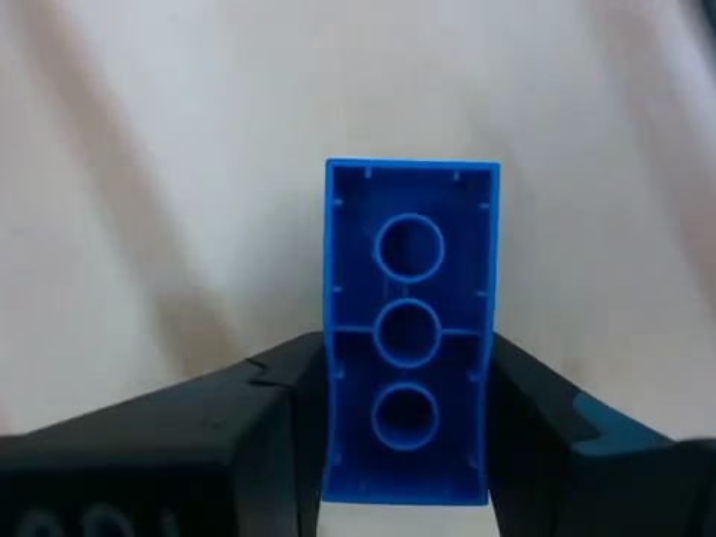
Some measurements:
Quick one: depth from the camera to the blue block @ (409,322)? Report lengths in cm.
8.7 cm

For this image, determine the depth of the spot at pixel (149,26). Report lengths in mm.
107 mm

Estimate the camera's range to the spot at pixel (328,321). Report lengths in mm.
84 mm

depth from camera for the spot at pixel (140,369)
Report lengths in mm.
111 mm

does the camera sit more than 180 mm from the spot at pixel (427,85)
no

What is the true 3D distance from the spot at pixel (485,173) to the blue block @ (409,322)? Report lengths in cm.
2.9 cm

